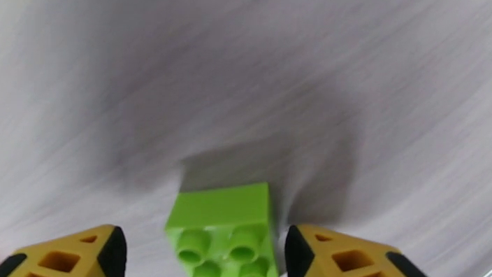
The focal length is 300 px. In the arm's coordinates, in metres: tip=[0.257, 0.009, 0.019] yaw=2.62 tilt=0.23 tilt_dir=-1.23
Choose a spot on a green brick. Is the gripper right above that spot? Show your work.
Green brick: at (219, 230)
Where the gripper would land: (217, 241)
Gap right in the image ~ 0.002 m
Gap up in the image ~ 0.015 m
Image right, in the arm's axes = (cos(yaw), sin(yaw)) = (cos(2.62), sin(2.62)) = (-0.867, 0.498)
Image up, in the arm's axes = (-sin(yaw), cos(yaw)) = (-0.498, -0.867)
Move = gap right * image right + gap up * image up = 0.002 * (-0.867, 0.498) + 0.015 * (-0.498, -0.867) = (-0.009, -0.012) m
Target = tip + move = (0.257, 0.009) + (-0.009, -0.012) = (0.248, -0.003) m
Distance to move = sqrt((-0.009)**2 + (-0.012)**2) = 0.015 m
Lined up (within 0.02 m)? 0.015 < 0.02, so yes
